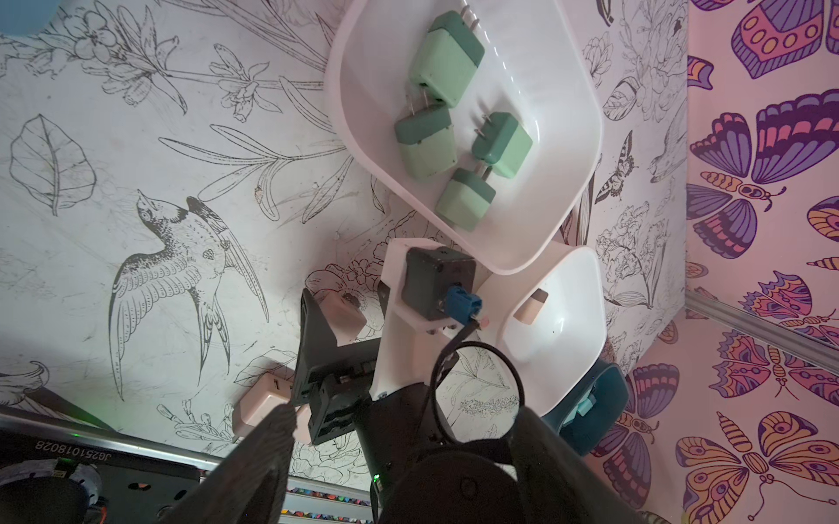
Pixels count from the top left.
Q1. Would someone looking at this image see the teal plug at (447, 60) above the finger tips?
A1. yes

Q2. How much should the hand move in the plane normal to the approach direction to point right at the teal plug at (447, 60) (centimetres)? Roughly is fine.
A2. right: 3, then up: 11

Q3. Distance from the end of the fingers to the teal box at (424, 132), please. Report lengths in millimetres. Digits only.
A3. 195

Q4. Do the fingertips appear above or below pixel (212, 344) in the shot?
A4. below

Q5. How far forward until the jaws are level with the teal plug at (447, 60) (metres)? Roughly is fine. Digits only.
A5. 0.19

